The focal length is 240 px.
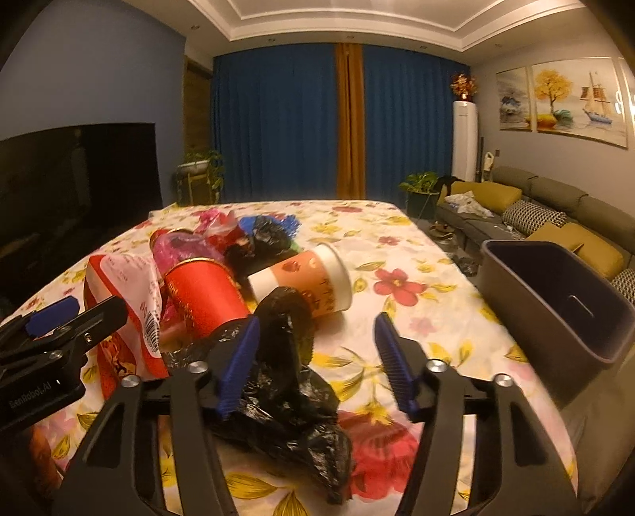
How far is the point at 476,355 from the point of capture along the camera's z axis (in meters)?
0.174

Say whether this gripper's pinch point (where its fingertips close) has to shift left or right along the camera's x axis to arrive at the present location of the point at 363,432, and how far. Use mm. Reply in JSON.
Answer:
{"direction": "right", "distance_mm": 30}

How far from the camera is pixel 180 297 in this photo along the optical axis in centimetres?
17.7

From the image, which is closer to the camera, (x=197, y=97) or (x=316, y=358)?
(x=316, y=358)

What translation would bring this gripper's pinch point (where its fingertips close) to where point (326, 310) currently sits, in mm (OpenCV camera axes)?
(8, 9, 87)

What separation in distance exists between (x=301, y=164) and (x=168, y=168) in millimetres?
1684

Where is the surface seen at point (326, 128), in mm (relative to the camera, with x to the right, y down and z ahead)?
(139, -1688, 2848)

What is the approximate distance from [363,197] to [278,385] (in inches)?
128.48

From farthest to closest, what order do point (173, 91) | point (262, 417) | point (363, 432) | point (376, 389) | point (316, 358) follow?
1. point (173, 91)
2. point (316, 358)
3. point (376, 389)
4. point (363, 432)
5. point (262, 417)

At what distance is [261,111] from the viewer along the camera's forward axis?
9.080 feet

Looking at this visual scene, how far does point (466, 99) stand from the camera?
2339 mm

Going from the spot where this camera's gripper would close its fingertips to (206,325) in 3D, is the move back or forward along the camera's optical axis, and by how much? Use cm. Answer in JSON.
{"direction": "forward", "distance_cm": 3.0}

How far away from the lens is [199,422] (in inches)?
1.90

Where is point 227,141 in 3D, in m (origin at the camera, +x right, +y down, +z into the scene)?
(-1.198, -1.603, 2.927)

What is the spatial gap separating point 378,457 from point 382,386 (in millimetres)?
59

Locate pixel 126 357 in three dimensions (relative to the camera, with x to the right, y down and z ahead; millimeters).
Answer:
(-131, 67, 123)

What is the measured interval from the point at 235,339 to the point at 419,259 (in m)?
0.329

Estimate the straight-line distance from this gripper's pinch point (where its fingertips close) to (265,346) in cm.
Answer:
3.0

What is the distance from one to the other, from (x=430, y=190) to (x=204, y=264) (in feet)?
4.664

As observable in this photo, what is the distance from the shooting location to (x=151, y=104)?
1465mm

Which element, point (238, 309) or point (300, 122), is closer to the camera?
point (238, 309)

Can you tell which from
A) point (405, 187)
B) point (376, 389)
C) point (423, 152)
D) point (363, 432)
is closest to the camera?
point (363, 432)

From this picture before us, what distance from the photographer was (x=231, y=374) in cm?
7.3

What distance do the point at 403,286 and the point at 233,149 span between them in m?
3.316

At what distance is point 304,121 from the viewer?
9.250ft

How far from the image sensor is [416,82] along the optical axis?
2.490 meters

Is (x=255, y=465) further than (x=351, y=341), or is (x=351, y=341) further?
(x=351, y=341)
